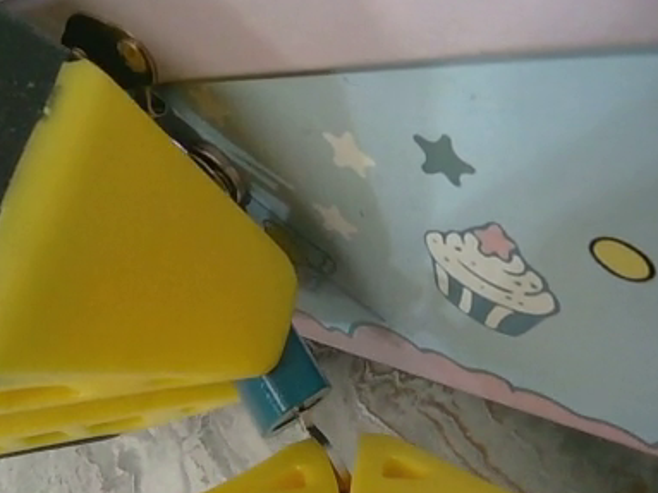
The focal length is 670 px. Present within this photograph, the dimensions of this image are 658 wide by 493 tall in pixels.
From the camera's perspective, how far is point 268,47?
0.222ft

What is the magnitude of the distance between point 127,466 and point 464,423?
101 mm

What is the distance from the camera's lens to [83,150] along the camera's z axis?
69mm

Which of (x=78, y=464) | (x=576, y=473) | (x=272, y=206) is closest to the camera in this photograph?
(x=272, y=206)

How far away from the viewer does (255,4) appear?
6.4cm

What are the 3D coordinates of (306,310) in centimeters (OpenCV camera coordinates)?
(-0.4, 1.1, 11.8)

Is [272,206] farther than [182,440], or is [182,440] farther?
[182,440]

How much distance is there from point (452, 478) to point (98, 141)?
5.5cm

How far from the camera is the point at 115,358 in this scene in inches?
2.76

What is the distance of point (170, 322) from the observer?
0.246 ft

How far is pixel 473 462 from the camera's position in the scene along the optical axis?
13.1 centimetres

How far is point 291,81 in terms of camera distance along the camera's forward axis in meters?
0.069

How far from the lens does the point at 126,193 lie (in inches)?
2.84

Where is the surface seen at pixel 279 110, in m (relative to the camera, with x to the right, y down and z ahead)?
(-0.006, -0.015, 0.074)

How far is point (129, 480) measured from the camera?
0.608ft

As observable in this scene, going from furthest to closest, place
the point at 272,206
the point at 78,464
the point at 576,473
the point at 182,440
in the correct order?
1. the point at 78,464
2. the point at 182,440
3. the point at 576,473
4. the point at 272,206

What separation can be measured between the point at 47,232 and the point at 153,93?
0.033m

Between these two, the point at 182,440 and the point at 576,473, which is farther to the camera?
the point at 182,440

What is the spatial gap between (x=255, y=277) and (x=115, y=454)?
134 mm

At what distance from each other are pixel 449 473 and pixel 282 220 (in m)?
0.040

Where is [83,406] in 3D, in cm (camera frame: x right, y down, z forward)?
(-3.3, 2.1, 9.0)

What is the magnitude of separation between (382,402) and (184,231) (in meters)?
0.088
